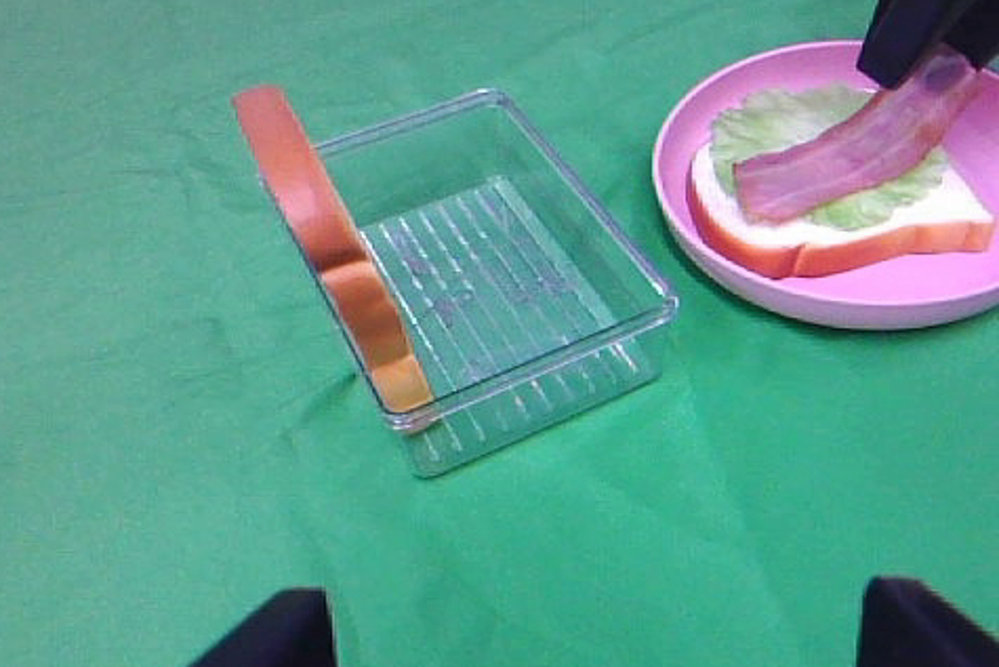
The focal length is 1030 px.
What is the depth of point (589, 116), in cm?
61.0
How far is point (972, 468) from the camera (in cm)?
43.2
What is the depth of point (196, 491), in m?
0.444
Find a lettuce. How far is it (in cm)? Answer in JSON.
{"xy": [775, 118], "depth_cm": 55.3}
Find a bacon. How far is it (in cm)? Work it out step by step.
Pixel: (905, 118)
Endpoints: (745, 211), (977, 77)
Apparent size = √((977 - 745)² + (211 - 77)²) = 268 px
True size ≈ 12.9 cm
Depth = focal length · true size / apparent size = 1030 · 12.9 / 268 = 49.6 cm
